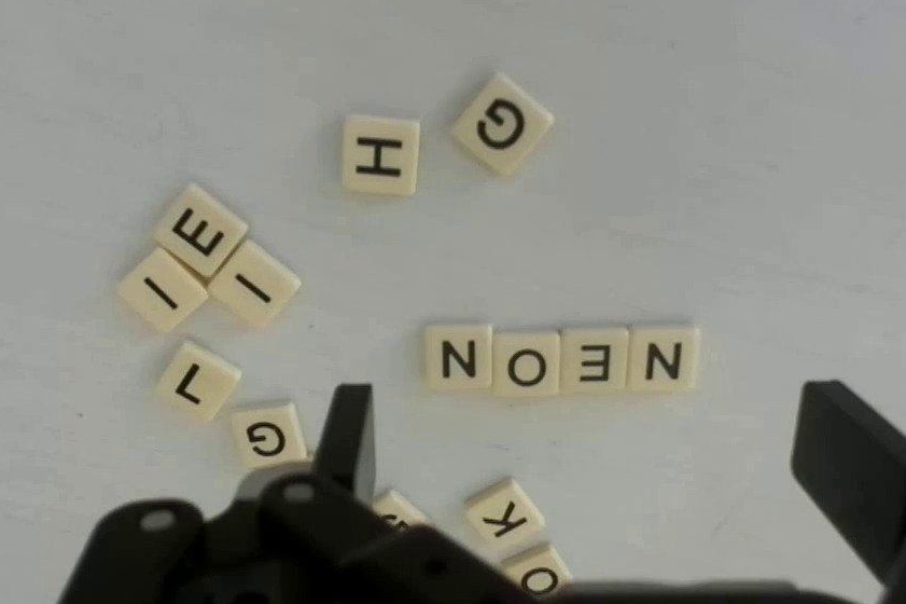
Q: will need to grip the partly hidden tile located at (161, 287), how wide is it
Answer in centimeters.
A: 1.8 cm
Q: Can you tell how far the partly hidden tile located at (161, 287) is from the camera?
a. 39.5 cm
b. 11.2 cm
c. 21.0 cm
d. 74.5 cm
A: c
